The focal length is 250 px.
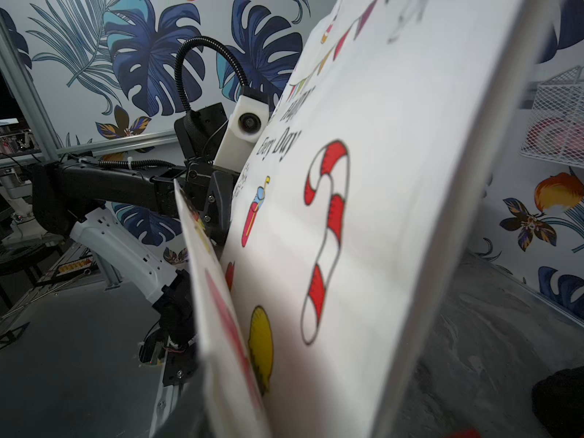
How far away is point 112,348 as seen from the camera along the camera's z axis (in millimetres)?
531

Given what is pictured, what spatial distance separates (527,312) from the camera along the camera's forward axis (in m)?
0.569

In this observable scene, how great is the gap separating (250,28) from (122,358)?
30.71 inches

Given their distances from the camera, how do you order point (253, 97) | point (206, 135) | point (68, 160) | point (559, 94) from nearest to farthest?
1. point (253, 97)
2. point (206, 135)
3. point (68, 160)
4. point (559, 94)

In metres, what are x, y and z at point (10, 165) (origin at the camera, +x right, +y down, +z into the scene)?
(-0.784, -0.139, 0.604)

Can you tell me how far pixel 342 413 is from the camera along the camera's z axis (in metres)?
0.057

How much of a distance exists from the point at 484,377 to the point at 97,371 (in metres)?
0.741

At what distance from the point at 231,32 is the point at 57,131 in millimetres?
491

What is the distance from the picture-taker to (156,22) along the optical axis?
532mm

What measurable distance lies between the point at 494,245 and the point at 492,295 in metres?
0.161

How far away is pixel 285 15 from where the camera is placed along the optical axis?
23.88 inches

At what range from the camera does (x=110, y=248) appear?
16.30 inches

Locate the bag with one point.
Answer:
[384, 190]

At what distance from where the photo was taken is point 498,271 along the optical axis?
0.684 meters

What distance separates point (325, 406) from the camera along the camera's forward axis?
0.063 meters

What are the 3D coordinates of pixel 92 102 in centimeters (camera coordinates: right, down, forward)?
(-49.0, -26.8, 55.2)

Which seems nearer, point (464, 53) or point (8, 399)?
point (464, 53)

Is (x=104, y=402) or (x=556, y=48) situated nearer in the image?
(x=104, y=402)
